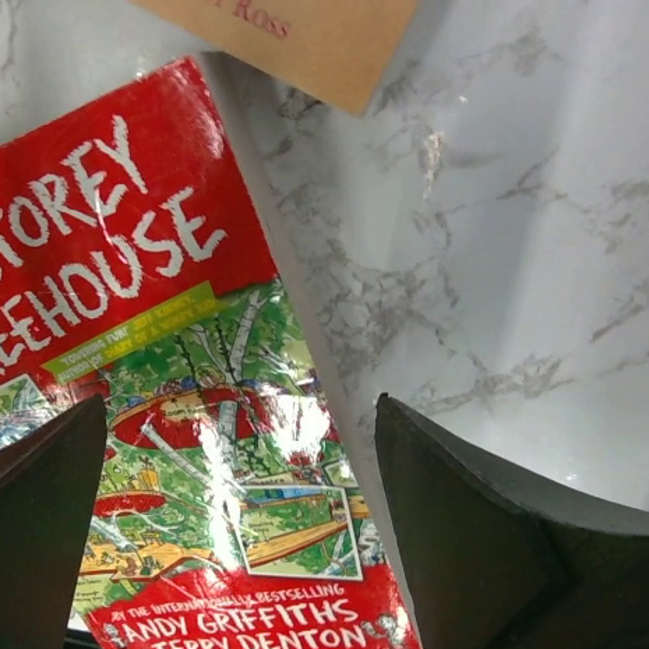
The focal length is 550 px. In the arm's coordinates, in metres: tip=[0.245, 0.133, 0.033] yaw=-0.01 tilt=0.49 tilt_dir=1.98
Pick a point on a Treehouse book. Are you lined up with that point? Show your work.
Treehouse book: pixel (85, 261)
Spot straight below the gripper: (240, 409)
Error right in the image ~ -0.039 m
Error up in the image ~ 0.041 m
Image right, in the arm's axes = (cos(yaw), sin(yaw)) = (cos(-0.01), sin(-0.01)) = (1.000, -0.010)
Image up, in the arm's axes = (-sin(yaw), cos(yaw)) = (0.010, 1.000)
Move = error right * image right + error up * image up = -0.039 * (1.000, -0.010) + 0.041 * (0.010, 1.000) = (-0.039, 0.041) m
New position = tip + move = (0.245, 0.133) + (-0.039, 0.041) = (0.206, 0.174) m
Length of the move = sqrt((-0.039)**2 + 0.041**2) = 0.057 m
Lined up (within 0.02 m)? 0.057 >= 0.02, so no
